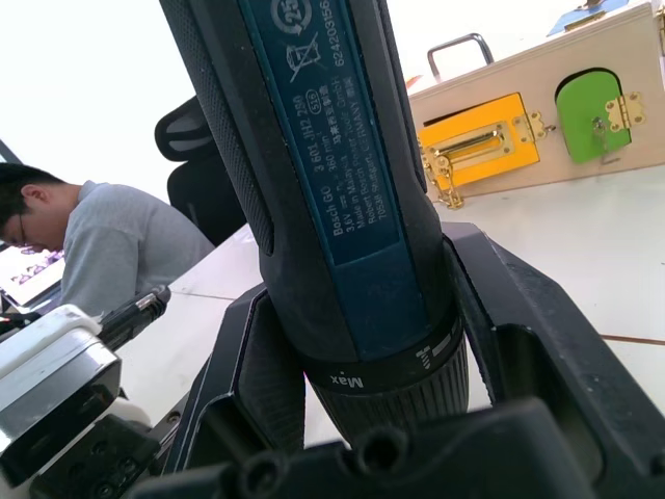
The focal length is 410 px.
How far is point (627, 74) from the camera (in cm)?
29.4
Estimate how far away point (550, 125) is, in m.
0.332
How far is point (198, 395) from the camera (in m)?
0.061
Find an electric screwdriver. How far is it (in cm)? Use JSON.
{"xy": [298, 80], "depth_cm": 5.8}
